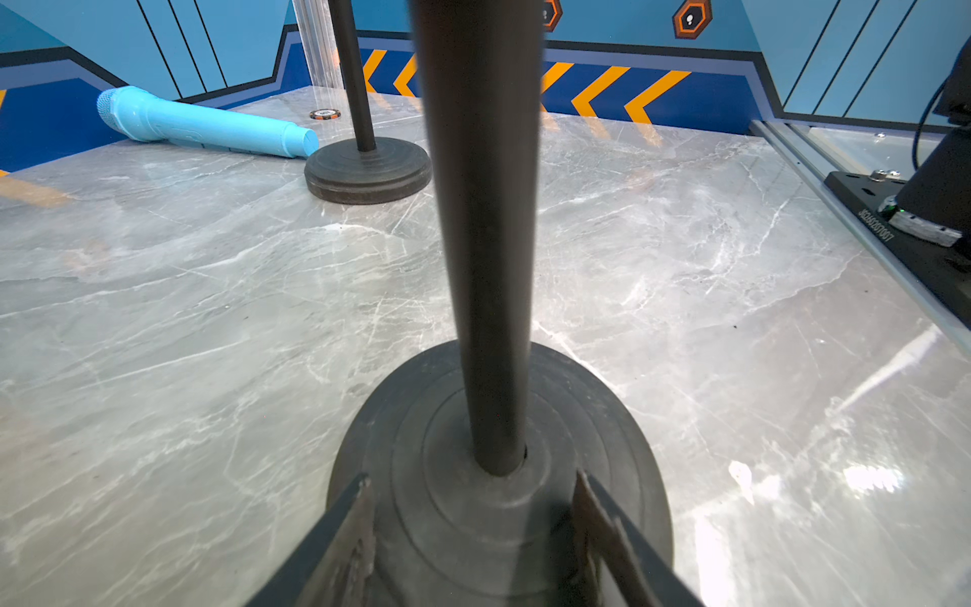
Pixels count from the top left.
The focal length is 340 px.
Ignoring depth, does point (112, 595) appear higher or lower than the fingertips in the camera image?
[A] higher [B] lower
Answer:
[B] lower
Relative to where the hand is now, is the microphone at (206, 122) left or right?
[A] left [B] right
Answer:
[A] left
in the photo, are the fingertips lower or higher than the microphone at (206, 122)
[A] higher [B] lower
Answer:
[B] lower
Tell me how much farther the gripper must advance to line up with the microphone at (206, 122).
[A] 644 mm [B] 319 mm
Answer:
[B] 319 mm
